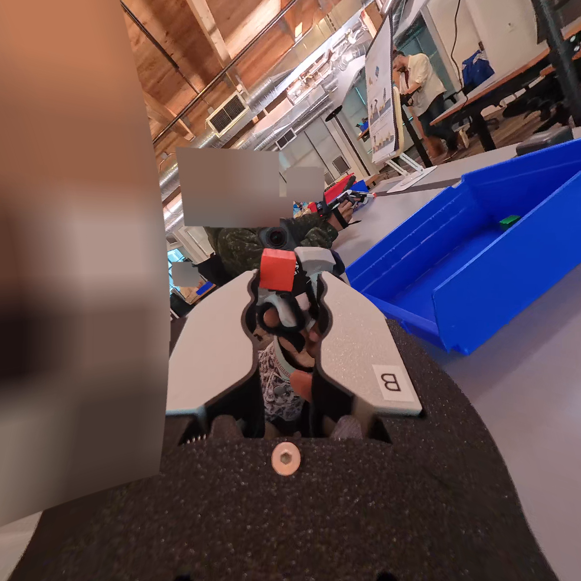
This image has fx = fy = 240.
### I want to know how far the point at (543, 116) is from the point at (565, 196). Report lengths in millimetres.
Roughly 2982 mm

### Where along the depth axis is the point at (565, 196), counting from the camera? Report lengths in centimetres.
Roughly 24 cm

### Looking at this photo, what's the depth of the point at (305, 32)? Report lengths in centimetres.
Roughly 411 cm

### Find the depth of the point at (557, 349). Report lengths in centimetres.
Roughly 23 cm

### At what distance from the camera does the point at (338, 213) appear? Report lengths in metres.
Roughly 0.92 m

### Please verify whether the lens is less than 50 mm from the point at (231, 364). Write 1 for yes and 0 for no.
0

